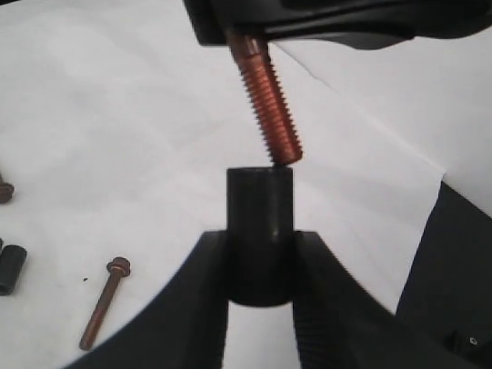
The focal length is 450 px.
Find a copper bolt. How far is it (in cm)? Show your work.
Pixel: (250, 54)
Endpoints: (244, 36), (292, 162)
Apparent size = sqrt((292 - 244)^2 + (162 - 36)^2) = 135 px
Real size ≈ 3.4 cm
Distance = focal length * real size / apparent size = 450 * 3.4 / 135 = 11.3 cm
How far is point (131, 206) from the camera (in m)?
0.44
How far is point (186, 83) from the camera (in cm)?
63.1
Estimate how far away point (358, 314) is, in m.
0.08
